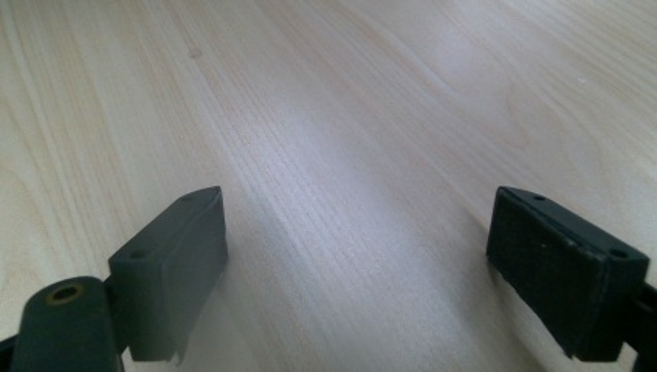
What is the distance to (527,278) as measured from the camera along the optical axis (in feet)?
0.248

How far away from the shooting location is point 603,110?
13.1 cm

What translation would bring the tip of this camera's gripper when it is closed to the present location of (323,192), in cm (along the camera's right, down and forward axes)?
(-1.0, -0.4, 0.2)

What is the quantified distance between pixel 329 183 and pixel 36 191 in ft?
0.329

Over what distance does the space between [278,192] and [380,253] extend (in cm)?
3.9

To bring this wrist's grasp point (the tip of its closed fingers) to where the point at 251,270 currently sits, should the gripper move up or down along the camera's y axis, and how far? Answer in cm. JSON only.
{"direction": "down", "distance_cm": 1.9}

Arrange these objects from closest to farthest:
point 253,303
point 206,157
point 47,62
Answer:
point 253,303, point 206,157, point 47,62

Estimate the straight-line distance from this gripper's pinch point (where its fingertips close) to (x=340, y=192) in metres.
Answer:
0.007

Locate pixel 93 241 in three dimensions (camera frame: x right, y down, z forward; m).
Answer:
(-0.074, 0.018, 0.106)

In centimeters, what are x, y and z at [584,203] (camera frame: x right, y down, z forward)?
(8.7, 0.6, 11.3)

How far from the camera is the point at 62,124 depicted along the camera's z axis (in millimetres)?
128

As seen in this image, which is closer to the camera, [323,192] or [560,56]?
[323,192]

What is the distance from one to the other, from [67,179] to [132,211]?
0.095 ft

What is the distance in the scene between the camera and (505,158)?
4.77 inches

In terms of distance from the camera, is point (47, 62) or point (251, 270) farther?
point (47, 62)

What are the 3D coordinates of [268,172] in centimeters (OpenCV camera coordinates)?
(-2.1, -0.4, 11.8)

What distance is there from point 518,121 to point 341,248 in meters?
0.085

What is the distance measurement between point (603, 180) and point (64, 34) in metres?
0.230

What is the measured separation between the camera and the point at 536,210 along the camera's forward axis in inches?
2.91

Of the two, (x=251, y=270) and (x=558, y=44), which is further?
(x=558, y=44)

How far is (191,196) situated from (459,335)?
82 millimetres

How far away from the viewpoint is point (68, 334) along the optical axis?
5.0 centimetres

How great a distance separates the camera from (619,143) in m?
0.124

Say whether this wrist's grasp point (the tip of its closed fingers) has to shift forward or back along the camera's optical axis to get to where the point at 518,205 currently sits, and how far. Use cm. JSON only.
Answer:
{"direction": "back", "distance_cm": 3.5}

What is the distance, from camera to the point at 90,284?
0.061 metres

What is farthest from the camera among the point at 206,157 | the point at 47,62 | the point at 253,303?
the point at 47,62

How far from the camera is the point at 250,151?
0.123 metres
